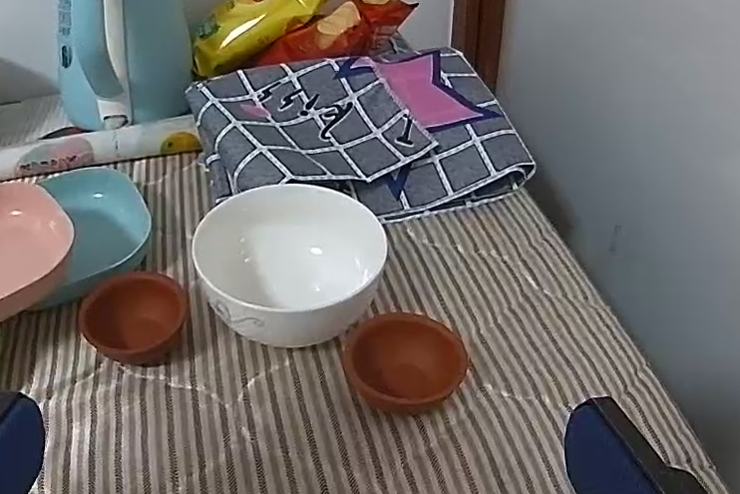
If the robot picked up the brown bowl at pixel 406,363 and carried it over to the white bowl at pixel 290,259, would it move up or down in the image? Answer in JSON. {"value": "up"}
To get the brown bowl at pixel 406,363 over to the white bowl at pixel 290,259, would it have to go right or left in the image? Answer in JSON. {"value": "left"}
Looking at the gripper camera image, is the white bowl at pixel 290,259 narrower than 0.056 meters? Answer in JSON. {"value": false}
